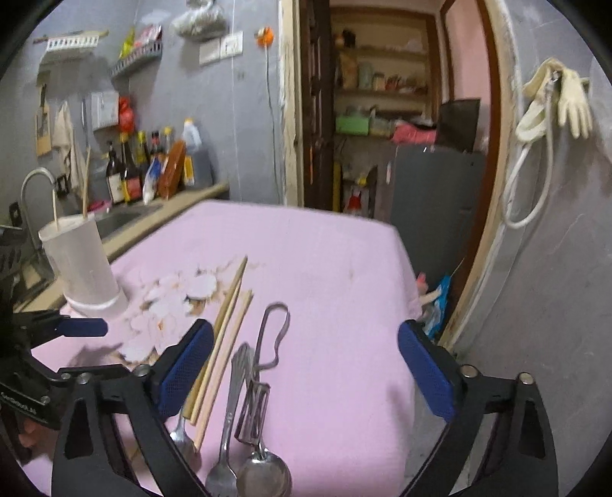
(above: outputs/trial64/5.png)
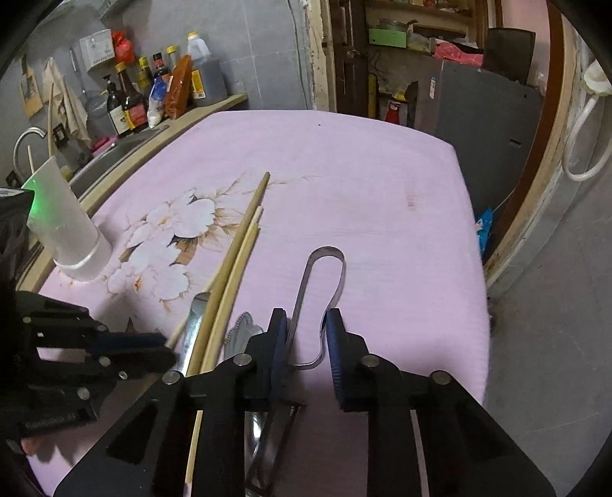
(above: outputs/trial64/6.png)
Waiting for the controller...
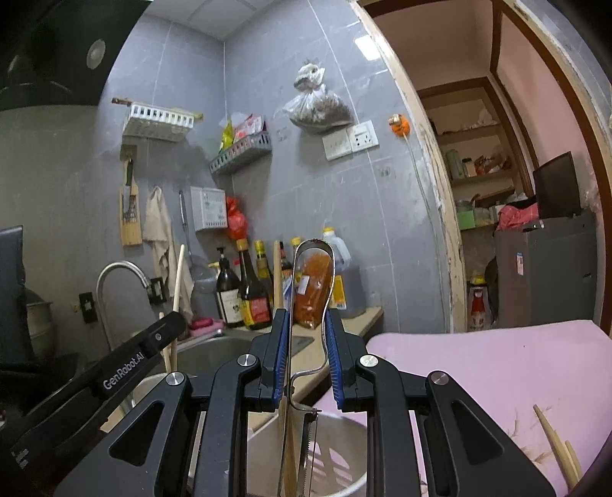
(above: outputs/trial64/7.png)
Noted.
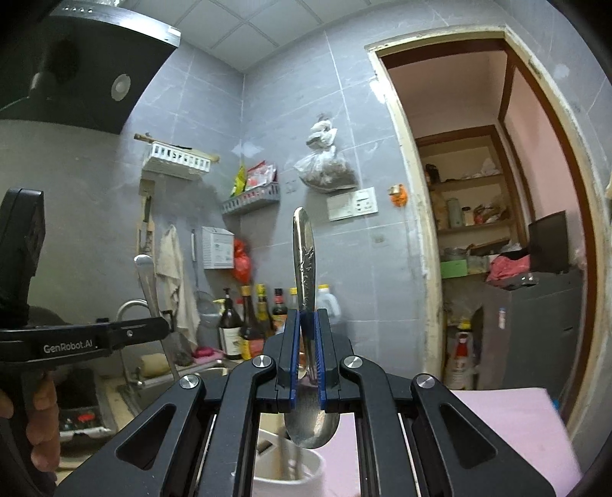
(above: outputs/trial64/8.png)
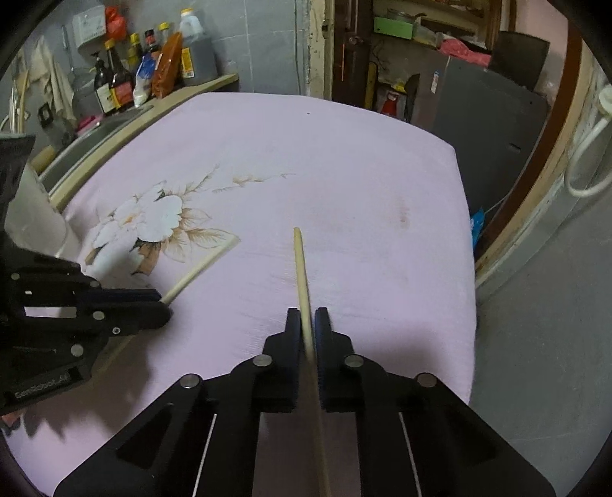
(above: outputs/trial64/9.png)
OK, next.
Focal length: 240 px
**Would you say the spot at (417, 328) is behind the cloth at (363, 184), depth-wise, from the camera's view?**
No

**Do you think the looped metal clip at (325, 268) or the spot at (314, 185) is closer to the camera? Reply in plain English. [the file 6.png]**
Between the looped metal clip at (325, 268) and the spot at (314, 185), the one that comes first in depth is the looped metal clip at (325, 268).

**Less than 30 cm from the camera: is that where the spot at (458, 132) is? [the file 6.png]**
No

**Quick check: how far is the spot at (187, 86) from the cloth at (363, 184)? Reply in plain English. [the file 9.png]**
The Euclidean distance from the spot at (187, 86) to the cloth at (363, 184) measures 62.2 cm.

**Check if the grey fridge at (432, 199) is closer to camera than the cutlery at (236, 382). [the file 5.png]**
No

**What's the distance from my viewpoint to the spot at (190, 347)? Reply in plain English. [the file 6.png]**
The spot at (190, 347) lies at roughly 12.7 cm from the camera.

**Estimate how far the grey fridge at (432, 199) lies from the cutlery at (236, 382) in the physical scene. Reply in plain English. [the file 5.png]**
Straight-line distance, the cutlery at (236, 382) to the grey fridge at (432, 199): 108.4 cm.

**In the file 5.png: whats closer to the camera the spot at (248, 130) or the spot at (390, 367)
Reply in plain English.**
Looking at the spot at (248, 130) and the spot at (390, 367), what sits nearer the lens is the spot at (390, 367).

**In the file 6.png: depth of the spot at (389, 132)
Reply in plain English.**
Looking through the camera, the spot at (389, 132) is about 28.2 cm away.

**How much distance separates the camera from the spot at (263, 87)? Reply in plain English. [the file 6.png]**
The depth of the spot at (263, 87) is 54.3 cm.

